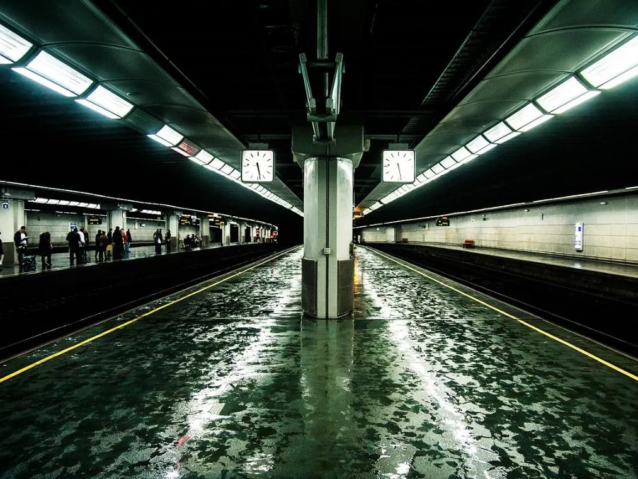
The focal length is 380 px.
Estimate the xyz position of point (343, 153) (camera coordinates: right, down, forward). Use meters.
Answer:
(0.54, -1.90, 8.49)

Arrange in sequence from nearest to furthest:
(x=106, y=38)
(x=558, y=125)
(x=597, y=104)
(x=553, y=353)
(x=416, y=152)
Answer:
(x=106, y=38)
(x=553, y=353)
(x=597, y=104)
(x=558, y=125)
(x=416, y=152)

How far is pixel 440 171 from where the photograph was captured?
44.5 feet

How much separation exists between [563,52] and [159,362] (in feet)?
22.6

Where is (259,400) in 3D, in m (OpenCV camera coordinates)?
(-0.65, 1.75, 4.18)

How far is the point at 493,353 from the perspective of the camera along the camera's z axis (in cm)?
597

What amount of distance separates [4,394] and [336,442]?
3.86 meters

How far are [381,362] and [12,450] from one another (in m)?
4.15

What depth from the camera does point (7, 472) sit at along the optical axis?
2.93 metres

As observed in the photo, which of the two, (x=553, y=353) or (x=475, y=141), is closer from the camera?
(x=553, y=353)

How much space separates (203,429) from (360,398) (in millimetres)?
1678

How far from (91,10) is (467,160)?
10151 millimetres

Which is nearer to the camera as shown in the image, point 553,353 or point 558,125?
point 553,353

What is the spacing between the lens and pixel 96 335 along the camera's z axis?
708 centimetres

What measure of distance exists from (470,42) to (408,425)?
17.1ft

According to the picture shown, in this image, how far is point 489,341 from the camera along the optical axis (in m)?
6.64

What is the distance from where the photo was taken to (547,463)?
3.03m

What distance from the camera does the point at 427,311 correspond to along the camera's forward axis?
368 inches

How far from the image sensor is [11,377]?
16.1 ft

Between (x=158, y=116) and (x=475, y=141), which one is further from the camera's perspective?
(x=475, y=141)

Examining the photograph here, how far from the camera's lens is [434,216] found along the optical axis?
39531 millimetres

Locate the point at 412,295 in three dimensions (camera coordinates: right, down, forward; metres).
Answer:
(2.87, 1.71, 11.82)

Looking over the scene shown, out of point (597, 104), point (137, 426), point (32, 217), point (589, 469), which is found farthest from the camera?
point (32, 217)
